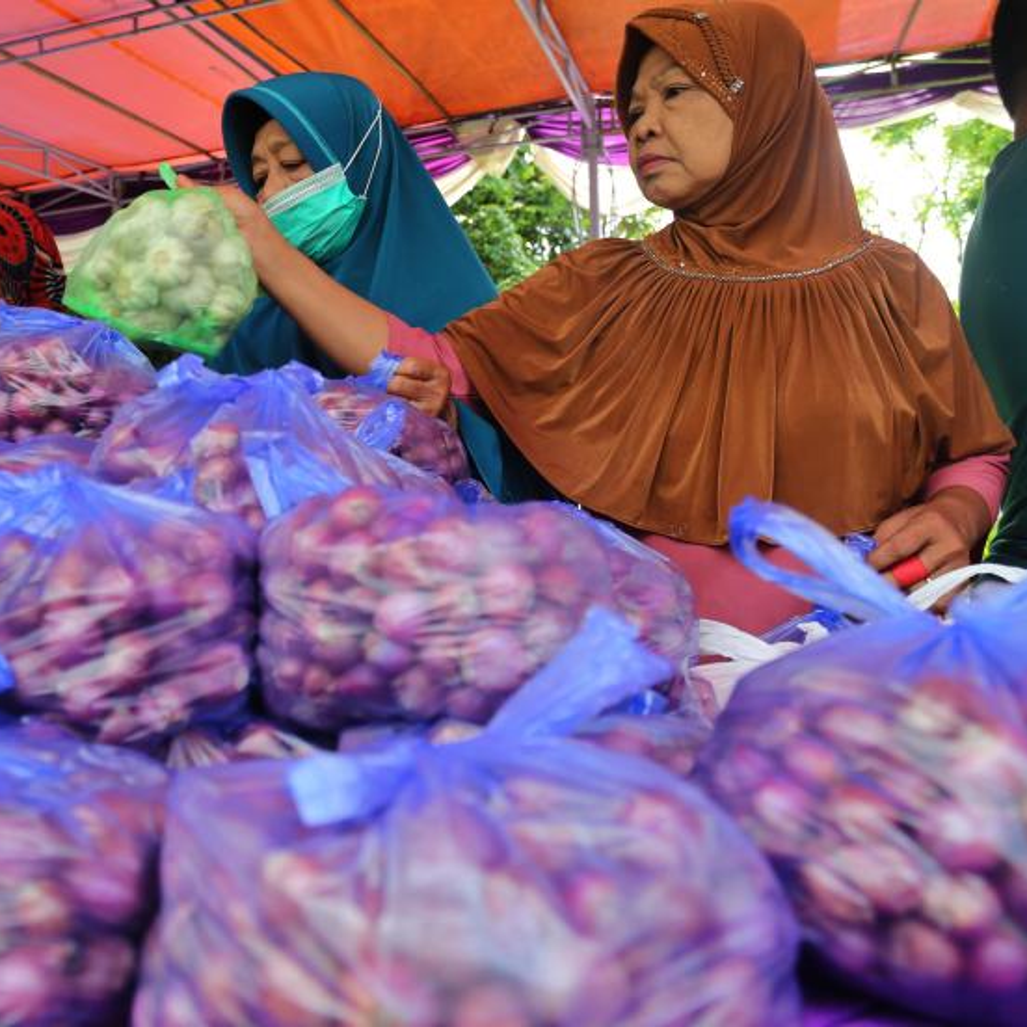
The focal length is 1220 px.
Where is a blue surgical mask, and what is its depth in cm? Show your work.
Location: (324, 205)
Endpoints: (293, 244), (380, 108)
Span in the image = √((380 − 293)² + (244 − 108)²) = 161 px
Actual span ≈ 16.0 cm
Depth = focal length × actual span / span in the image = 1220 × 16.0 / 161 = 121.2 cm
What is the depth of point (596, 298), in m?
1.196
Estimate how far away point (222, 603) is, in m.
0.635
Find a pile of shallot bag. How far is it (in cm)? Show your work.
Location: (441, 601)
Endpoints: (263, 620), (680, 579)
Span in the image = √((680 − 263)² + (620 − 579)²) = 419 px
Actual span ≈ 21.3 cm
Depth = focal length × actual span / span in the image = 1220 × 21.3 / 419 = 62.0 cm
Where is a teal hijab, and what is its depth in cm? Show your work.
Location: (380, 244)
Endpoints: (283, 77), (506, 497)
Span in the image = √((506 − 283)² + (497 − 77)²) = 476 px
Actual span ≈ 49.7 cm
Depth = focal length × actual span / span in the image = 1220 × 49.7 / 476 = 127.4 cm
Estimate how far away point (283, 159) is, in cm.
122.2
